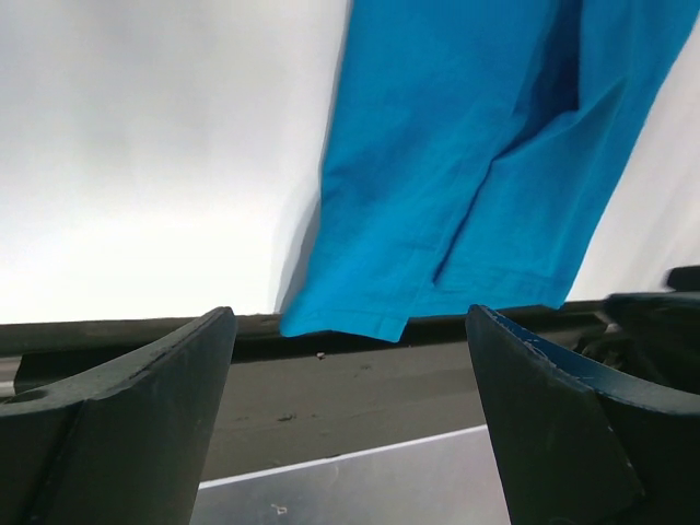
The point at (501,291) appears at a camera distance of 33.8 centimetres.
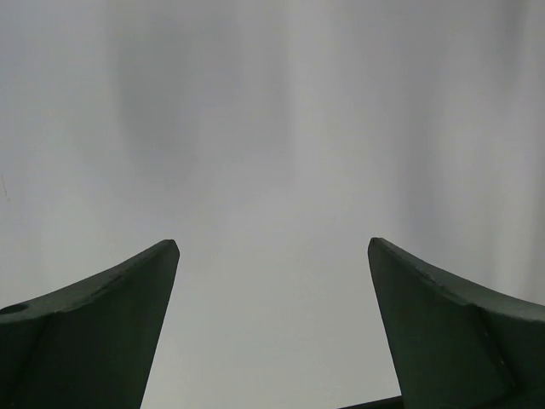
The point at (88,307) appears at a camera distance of 7.9 centimetres.
